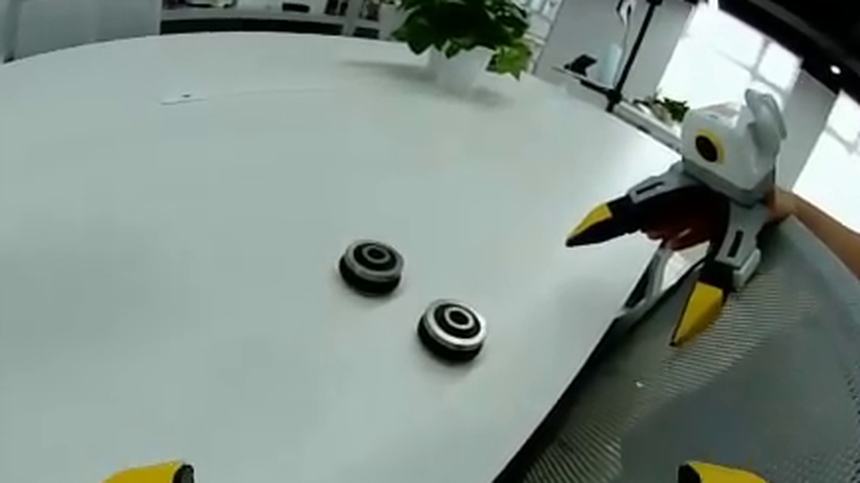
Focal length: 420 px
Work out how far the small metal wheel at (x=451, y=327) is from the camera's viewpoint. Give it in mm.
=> Around 260 mm.
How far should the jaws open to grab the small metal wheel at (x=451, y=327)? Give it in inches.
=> About 1.6 in, judging by the image.
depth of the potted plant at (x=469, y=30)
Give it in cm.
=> Its depth is about 81.4 cm.
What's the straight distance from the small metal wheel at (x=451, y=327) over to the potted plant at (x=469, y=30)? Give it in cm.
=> Somewhere around 80.6 cm.
